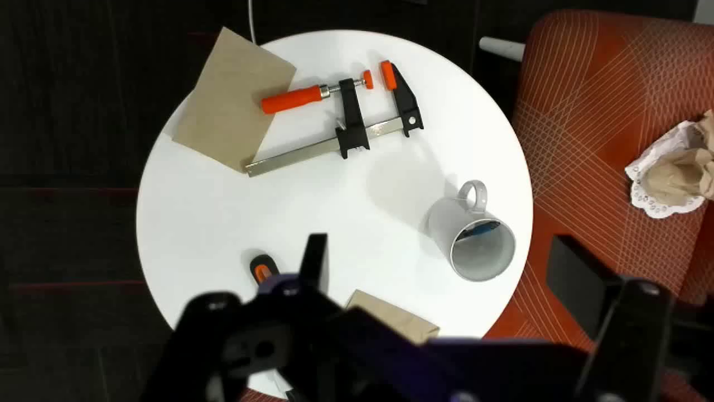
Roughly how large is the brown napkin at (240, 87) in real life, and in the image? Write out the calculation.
Actual span ~ 16.2 cm
Edge pixels: (207, 156), (260, 47)
Span in the image = sqrt((260 - 207)**2 + (156 - 47)**2) = 121 px
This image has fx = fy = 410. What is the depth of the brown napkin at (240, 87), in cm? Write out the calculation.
Depth = focal length * actual span / span in the image = 410 * 16.2 / 121 = 54.9 cm
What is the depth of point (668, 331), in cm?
9.1
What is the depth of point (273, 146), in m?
0.58
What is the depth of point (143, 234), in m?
0.59
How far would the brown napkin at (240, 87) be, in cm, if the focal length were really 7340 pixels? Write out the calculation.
Depth = focal length * actual span / span in the image = 7340 * 16.2 / 121 = 982.7 cm
